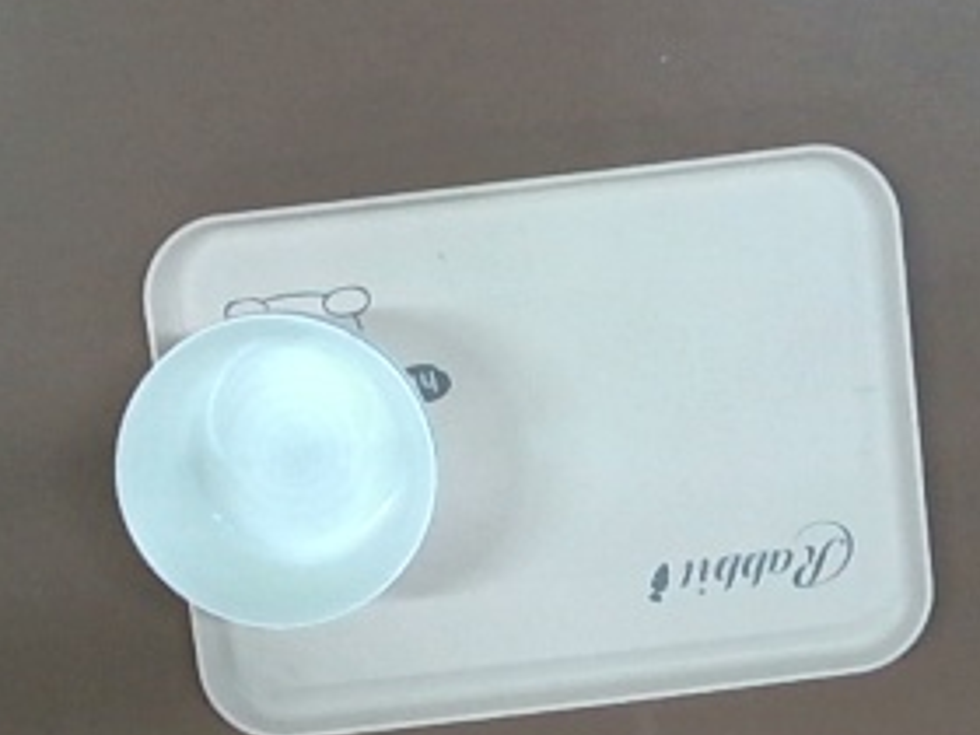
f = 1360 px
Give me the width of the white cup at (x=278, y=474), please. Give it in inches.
Close to 4.7 inches.
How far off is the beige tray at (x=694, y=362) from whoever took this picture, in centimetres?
55.5 centimetres or so.
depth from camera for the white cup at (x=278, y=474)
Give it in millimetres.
About 542 millimetres from the camera.
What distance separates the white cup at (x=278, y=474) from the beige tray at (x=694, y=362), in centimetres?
Straight line: 17.4 centimetres.
